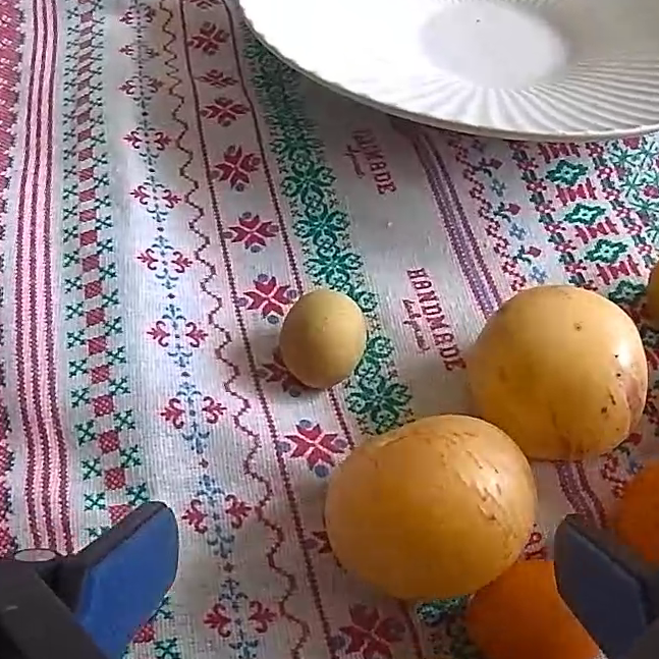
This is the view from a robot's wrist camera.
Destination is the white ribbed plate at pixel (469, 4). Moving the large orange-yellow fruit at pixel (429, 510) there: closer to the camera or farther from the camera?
farther
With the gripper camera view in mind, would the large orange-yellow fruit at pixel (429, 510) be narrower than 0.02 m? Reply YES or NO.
NO
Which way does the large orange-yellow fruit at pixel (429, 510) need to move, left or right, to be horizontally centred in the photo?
left
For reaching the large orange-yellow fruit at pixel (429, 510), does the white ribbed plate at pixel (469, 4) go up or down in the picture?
down
